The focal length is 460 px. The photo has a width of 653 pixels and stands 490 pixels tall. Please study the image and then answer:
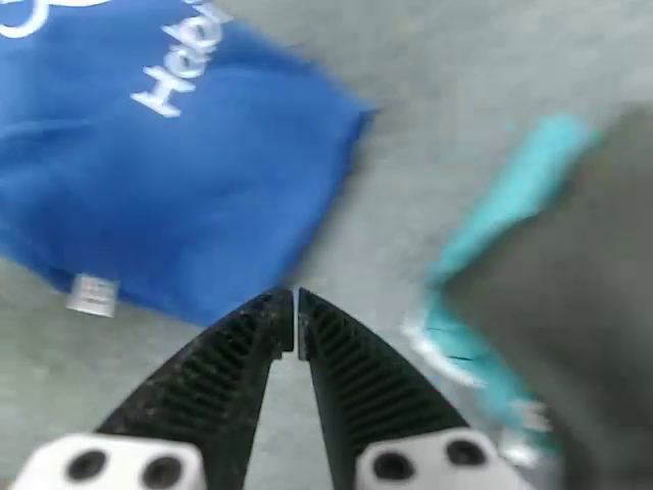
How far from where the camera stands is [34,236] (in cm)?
21.7

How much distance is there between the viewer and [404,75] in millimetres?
222

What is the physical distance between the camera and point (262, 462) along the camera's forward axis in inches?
10.32

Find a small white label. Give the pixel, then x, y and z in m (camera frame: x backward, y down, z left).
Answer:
(93,294), at (-0.230, 0.027, 0.113)

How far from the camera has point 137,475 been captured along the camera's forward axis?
6.9cm

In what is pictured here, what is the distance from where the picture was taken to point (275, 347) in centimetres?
12.3

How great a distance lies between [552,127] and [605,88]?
0.034 meters

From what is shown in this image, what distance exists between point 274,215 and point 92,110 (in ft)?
0.310

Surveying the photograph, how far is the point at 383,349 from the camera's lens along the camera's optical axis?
0.354 ft

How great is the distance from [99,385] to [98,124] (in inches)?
5.30

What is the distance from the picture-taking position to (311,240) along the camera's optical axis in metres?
0.236

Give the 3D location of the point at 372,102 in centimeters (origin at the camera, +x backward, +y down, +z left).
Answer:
(-22.4, -6.6, -2.5)

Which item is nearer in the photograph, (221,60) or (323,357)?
(323,357)

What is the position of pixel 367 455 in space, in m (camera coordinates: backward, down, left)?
(-0.074, 0.034, -0.007)

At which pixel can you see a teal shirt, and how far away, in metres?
[510, 195], 0.228 metres

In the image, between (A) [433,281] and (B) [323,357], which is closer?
(B) [323,357]

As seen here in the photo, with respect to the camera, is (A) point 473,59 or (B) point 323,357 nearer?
(B) point 323,357

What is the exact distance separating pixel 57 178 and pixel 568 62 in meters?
0.248

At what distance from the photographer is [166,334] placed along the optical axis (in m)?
0.242
